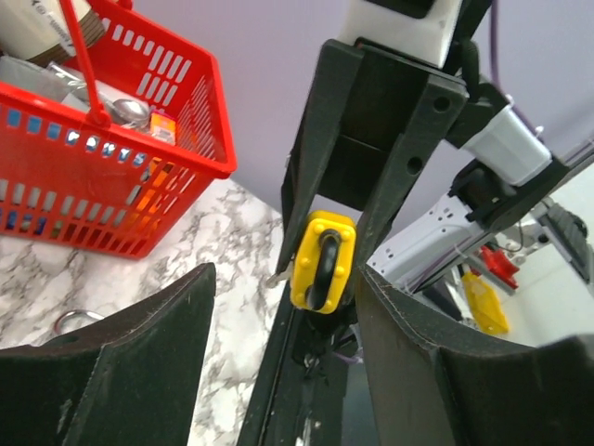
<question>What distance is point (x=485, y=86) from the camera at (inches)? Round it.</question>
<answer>roughly 12 in</answer>
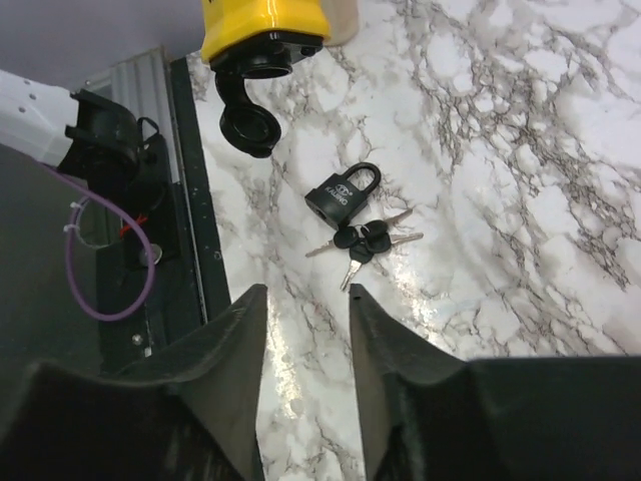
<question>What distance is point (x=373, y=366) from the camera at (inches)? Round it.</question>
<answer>roughly 3 in</answer>
